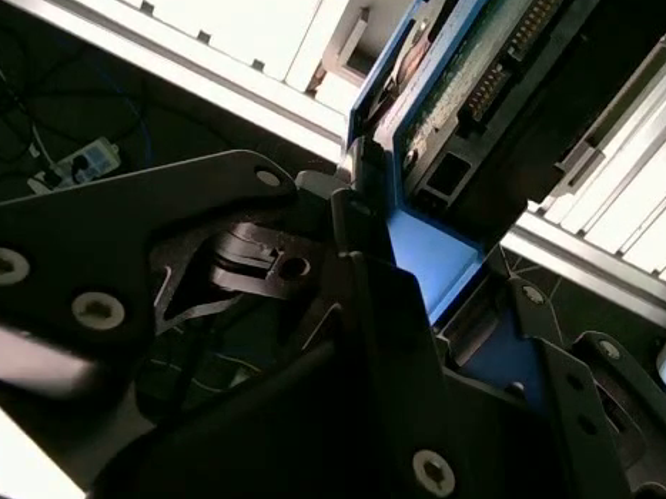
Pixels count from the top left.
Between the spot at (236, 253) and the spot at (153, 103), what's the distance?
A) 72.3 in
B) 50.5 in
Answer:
B) 50.5 in
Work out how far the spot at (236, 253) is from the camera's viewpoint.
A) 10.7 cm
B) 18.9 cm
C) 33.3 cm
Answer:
A) 10.7 cm
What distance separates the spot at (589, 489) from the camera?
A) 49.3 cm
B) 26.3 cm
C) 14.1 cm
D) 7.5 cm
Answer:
D) 7.5 cm
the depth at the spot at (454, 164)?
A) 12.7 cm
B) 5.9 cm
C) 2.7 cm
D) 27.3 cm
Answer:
A) 12.7 cm
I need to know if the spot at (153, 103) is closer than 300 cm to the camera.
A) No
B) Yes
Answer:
B) Yes
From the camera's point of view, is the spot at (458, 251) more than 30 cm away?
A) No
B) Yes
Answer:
A) No
